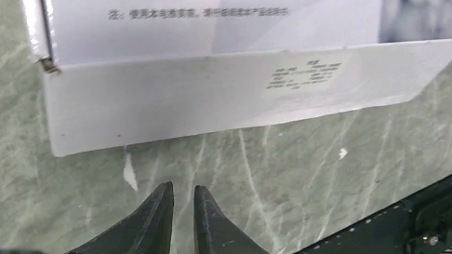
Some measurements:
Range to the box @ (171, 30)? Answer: Approximately 0.150 m.
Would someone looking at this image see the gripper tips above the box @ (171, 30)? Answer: No.
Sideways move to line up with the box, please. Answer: 0.006 m left.
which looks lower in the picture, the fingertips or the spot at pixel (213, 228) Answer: The spot at pixel (213, 228).
